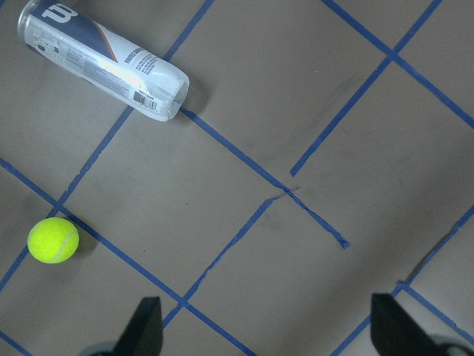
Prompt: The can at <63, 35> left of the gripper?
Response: Yes.

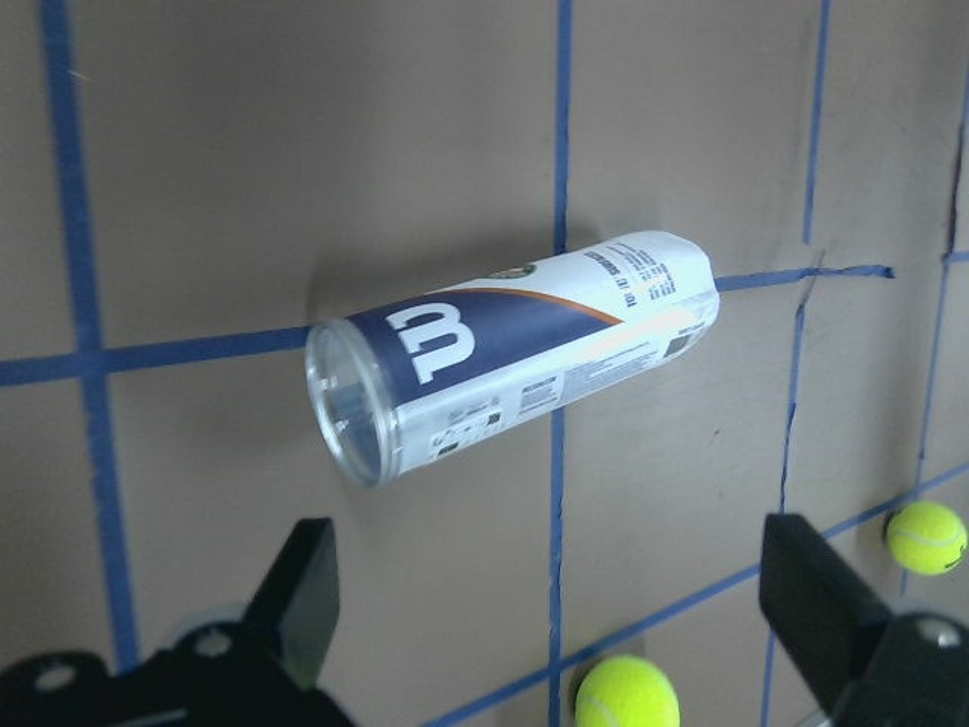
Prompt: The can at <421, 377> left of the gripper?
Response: Yes.

